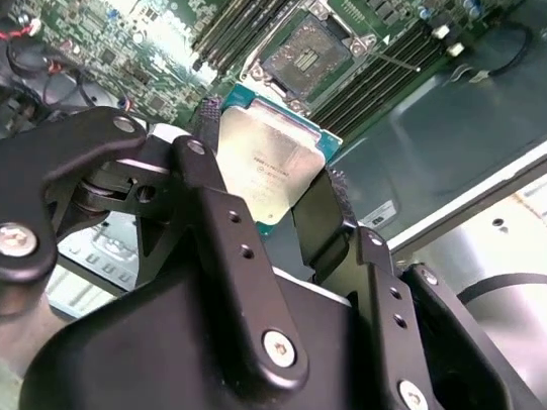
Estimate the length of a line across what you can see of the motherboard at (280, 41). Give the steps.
Actual span ~ 36.2 cm
Edges: (46, 41), (474, 41)
Span in pixels = 474 - 46 = 428 px
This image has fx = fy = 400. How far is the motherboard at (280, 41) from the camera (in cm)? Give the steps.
Depth = focal length * actual span / span in pixels = 400 * 36.2 / 428 = 33.8 cm
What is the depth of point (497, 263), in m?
0.38
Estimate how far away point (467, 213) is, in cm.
24.0
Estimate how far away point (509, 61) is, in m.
0.28
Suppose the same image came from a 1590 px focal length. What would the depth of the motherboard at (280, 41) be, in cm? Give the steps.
Depth = focal length * actual span / span in pixels = 1590 * 36.2 / 428 = 134.5 cm
